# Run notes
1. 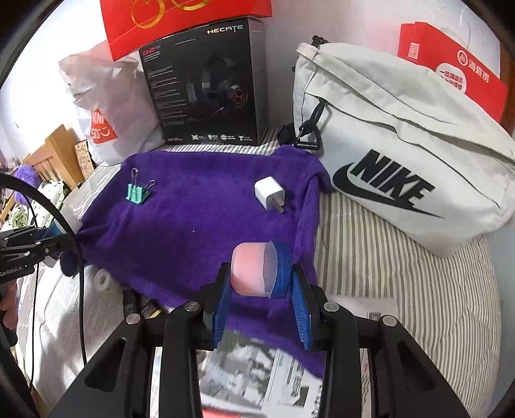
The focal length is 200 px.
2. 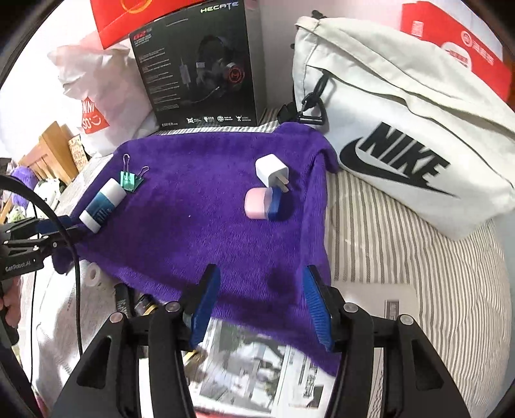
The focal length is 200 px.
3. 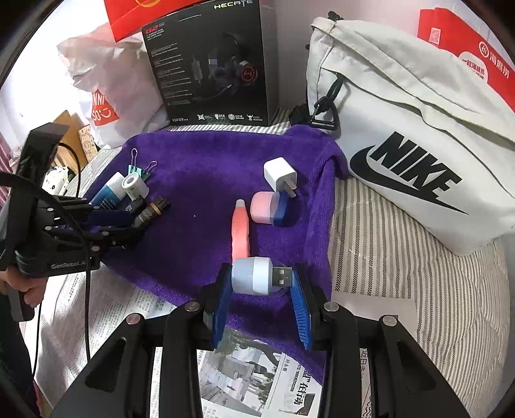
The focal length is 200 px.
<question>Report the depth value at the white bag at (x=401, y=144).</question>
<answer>14.0 centimeters</answer>
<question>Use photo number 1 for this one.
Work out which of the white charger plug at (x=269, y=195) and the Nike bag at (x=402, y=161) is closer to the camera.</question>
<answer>the Nike bag</answer>
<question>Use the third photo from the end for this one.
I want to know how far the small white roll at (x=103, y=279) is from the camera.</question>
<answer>16.7 centimeters</answer>
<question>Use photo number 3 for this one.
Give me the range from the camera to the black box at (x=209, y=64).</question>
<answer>23.0 centimeters</answer>
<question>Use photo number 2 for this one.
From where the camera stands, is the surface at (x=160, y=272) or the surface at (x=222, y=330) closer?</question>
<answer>the surface at (x=222, y=330)</answer>
